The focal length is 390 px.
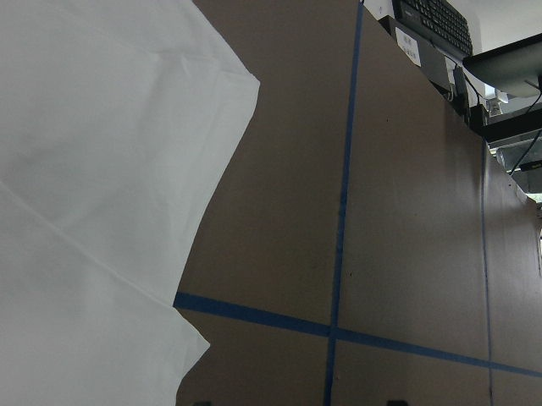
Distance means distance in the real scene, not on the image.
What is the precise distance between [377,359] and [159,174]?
0.934 feet

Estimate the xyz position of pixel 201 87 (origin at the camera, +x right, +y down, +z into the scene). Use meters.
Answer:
(-0.051, -0.086, 0.289)

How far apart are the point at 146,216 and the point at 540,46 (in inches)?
26.28

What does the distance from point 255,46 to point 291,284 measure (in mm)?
207

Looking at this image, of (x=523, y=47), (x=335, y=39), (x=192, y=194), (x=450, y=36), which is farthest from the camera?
(x=450, y=36)

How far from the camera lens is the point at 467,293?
0.586 meters

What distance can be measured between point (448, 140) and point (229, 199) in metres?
0.475

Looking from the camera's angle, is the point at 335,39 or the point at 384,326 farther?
the point at 335,39

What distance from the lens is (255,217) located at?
0.307 metres

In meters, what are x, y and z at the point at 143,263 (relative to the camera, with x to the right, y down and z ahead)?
(-0.076, 0.034, 0.233)

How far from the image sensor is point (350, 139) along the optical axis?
1.397 feet

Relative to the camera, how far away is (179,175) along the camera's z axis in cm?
26.2

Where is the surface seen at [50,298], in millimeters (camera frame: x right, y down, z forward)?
(-110, 46, 195)

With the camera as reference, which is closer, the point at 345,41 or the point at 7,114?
the point at 7,114

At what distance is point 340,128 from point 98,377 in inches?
12.43

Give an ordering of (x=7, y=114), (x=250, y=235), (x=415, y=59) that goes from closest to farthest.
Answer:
(x=7, y=114) < (x=250, y=235) < (x=415, y=59)

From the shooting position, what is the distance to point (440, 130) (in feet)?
2.021

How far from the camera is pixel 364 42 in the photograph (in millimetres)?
485

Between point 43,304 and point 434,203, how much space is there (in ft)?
1.642

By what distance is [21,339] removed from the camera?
18.4 cm

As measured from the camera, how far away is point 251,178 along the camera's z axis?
31.1 cm

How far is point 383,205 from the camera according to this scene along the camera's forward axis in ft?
1.477

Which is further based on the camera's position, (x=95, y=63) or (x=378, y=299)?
(x=378, y=299)
